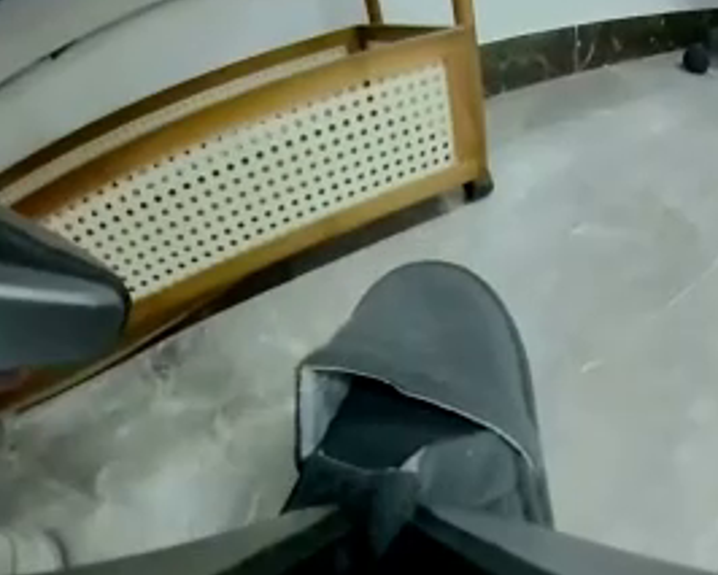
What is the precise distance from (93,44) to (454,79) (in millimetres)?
467

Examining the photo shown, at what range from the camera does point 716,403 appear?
9.01 inches

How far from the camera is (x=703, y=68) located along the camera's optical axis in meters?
0.651

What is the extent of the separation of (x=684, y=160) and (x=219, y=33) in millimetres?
655

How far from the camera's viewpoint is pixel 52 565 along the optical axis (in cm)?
25.4

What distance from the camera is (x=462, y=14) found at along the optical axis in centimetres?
33.9

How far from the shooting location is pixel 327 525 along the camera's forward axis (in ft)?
0.301

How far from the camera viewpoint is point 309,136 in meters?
0.339

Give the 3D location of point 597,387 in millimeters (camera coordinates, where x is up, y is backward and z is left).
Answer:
(-73, -268, -177)

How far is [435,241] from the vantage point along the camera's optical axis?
43.5 cm

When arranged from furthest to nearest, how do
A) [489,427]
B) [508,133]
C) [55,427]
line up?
1. [508,133]
2. [55,427]
3. [489,427]

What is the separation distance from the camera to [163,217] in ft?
1.080

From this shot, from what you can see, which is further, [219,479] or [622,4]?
[622,4]

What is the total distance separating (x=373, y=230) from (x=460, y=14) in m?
0.246

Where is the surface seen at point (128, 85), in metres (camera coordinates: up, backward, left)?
(0.279, -0.495, 0.318)

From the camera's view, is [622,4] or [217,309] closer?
[217,309]

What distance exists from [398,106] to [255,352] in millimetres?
262

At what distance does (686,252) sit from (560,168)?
0.672 feet

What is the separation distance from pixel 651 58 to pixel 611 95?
32.9cm

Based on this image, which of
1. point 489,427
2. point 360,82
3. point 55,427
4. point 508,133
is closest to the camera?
point 489,427

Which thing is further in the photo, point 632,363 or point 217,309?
point 217,309

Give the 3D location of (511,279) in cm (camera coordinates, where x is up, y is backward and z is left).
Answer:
(0.8, -36.8, -14.4)

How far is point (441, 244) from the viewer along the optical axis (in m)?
0.428
